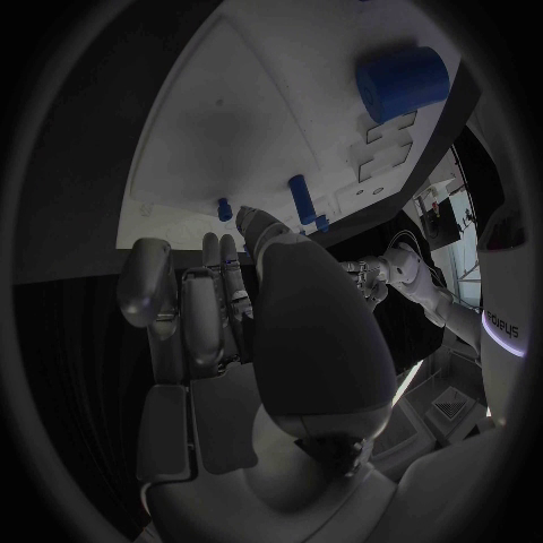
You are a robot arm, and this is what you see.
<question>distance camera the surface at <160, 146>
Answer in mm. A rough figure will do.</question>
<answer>approx. 65mm</answer>
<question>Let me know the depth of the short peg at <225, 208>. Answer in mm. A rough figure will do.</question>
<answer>approx. 128mm</answer>
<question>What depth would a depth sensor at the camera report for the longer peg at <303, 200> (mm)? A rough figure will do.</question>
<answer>approx. 131mm</answer>
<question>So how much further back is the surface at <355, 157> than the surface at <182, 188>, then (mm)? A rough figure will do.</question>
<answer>approx. 21mm</answer>
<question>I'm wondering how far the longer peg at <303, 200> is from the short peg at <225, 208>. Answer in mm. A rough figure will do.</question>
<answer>approx. 70mm</answer>
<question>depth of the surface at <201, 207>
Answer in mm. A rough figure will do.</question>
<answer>approx. 133mm</answer>
